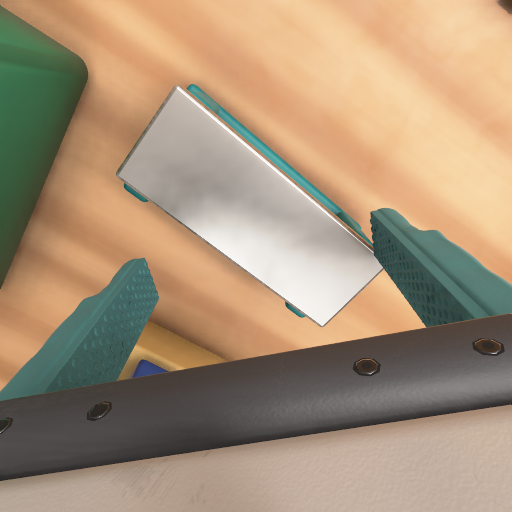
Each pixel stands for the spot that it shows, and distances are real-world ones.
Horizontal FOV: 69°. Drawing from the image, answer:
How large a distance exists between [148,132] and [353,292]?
124 millimetres

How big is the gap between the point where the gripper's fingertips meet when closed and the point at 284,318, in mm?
113

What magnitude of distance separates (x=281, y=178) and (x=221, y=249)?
4.5 centimetres

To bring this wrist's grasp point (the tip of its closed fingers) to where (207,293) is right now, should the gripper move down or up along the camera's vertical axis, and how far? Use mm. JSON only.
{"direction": "down", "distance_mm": 27}

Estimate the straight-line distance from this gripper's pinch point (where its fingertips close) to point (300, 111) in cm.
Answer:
10.2

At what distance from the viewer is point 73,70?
20.0 centimetres

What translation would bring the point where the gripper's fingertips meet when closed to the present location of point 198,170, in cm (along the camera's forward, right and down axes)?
(-1.7, -2.8, -3.9)

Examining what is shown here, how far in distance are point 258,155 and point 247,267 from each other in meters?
0.055

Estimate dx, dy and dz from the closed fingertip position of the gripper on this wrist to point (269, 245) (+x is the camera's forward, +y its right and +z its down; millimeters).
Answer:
(-3, 5, -6)

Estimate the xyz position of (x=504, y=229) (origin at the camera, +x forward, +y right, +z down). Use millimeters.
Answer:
(258, 171, -18)

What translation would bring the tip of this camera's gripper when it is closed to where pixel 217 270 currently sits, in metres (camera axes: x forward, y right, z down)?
(0.086, -0.030, 0.010)

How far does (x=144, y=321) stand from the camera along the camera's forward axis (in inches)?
6.74

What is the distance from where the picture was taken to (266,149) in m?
0.227

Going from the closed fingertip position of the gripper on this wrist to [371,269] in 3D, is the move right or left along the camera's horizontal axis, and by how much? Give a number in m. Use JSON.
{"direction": "right", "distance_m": 0.056}

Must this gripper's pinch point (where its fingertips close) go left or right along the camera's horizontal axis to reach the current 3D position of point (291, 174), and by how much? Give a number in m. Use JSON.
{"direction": "right", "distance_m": 0.020}

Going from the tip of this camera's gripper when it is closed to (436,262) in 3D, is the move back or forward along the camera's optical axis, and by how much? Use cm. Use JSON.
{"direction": "back", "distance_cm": 7.0}

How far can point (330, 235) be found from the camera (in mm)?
181

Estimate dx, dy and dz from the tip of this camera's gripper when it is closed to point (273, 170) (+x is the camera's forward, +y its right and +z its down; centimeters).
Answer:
(-1.7, 0.6, -3.9)

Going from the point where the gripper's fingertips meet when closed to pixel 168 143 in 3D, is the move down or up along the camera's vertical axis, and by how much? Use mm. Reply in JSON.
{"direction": "up", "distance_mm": 50}

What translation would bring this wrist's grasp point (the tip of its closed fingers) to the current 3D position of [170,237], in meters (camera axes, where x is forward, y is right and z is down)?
(0.076, -0.061, -0.013)
